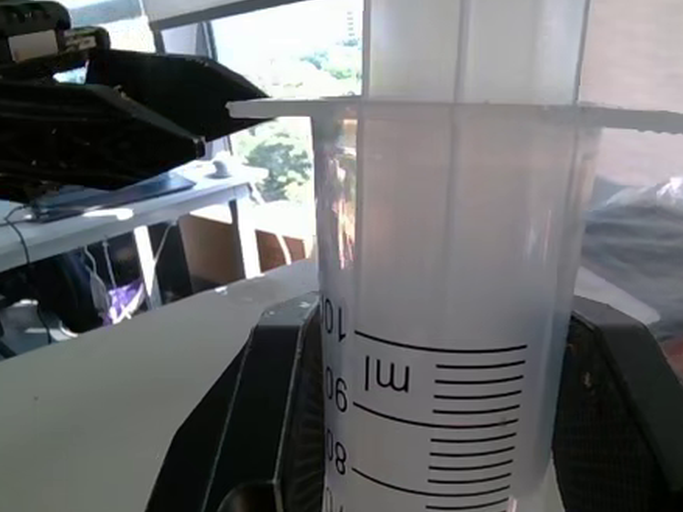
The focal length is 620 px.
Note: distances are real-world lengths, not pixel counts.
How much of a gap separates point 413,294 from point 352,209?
0.013 m

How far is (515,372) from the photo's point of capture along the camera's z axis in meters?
0.077

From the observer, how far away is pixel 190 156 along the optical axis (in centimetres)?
18.1

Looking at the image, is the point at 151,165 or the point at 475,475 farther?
the point at 151,165

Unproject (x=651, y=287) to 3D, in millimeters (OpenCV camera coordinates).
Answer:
(233, 23, 456)

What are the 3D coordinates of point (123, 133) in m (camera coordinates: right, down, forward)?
(-0.064, -0.036, 0.182)

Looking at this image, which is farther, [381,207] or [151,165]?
[151,165]

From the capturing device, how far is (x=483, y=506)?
0.268 feet

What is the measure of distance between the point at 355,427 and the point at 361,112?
0.041 m

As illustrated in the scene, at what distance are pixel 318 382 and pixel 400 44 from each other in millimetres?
44

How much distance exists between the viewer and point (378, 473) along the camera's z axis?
83 millimetres

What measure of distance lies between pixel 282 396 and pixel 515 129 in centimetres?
4.0

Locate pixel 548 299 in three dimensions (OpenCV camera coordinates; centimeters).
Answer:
(2.6, 0.5, 7.6)

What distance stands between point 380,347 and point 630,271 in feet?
1.519

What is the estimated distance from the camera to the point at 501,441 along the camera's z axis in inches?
3.10

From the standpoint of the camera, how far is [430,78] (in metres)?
0.073

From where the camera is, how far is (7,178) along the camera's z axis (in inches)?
7.96

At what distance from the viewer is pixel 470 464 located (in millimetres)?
80

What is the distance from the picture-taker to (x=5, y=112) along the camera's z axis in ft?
0.609

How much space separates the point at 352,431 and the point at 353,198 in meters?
0.031
